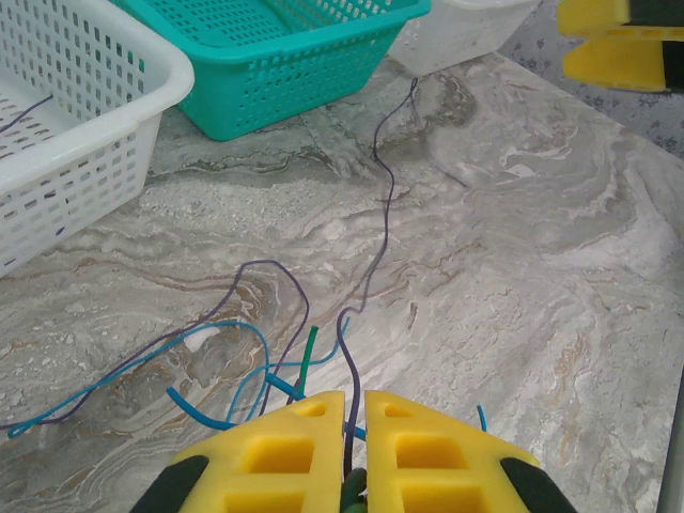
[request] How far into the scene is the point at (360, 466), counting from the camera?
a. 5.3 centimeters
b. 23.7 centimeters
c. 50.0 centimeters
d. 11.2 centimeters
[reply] b.
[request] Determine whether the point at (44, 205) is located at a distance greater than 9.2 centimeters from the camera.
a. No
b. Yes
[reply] b.
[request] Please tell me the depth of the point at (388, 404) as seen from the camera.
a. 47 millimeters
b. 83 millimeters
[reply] b.
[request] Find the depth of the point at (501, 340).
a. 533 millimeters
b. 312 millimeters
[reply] b.
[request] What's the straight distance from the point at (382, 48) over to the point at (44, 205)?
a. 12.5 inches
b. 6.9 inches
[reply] a.
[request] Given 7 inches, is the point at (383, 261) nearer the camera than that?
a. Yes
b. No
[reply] b.
